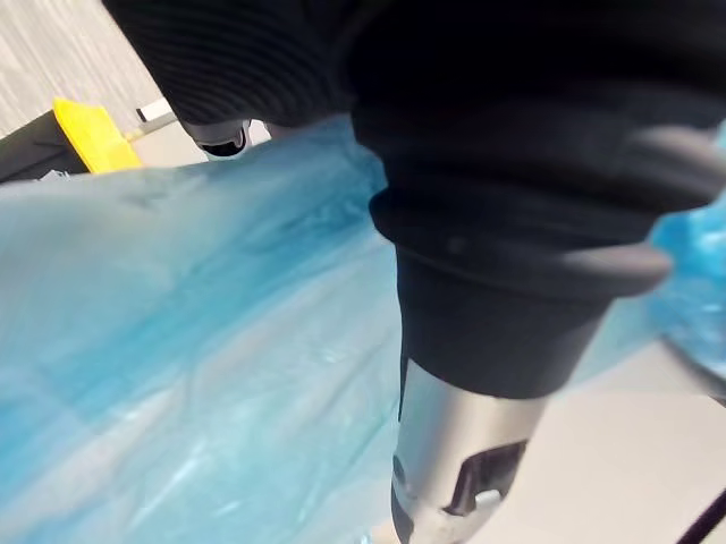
Along the camera's viewing axis, the spot at 416,307 is 7 centimetres out.
Looking through the camera, the spot at 497,423 is about 8 centimetres away.
Measured from the camera, the spot at 565,350 is 7 centimetres away.
